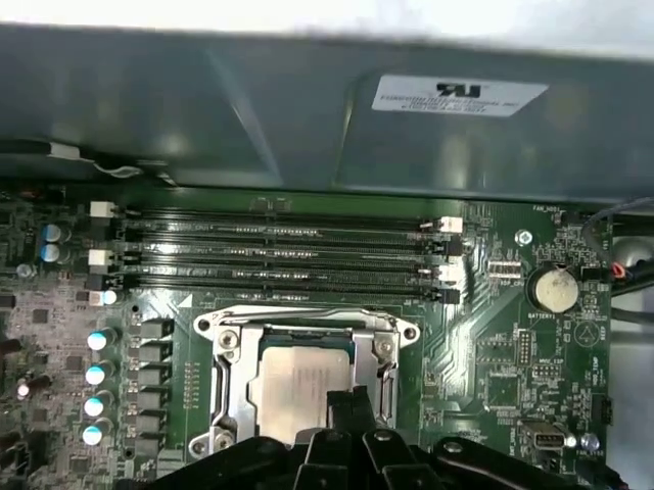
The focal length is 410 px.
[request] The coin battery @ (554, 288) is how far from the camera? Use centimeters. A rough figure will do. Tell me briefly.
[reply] Somewhere near 18 centimetres.
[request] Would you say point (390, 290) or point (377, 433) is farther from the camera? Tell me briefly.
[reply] Point (390, 290) is deeper.
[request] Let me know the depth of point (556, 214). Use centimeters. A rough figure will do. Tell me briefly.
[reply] The camera is 19 centimetres from point (556, 214).
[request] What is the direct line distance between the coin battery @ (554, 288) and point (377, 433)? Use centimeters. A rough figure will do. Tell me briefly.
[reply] About 12 centimetres, straight-line.
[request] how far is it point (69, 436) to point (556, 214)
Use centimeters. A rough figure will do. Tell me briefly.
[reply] The distance is about 25 centimetres.
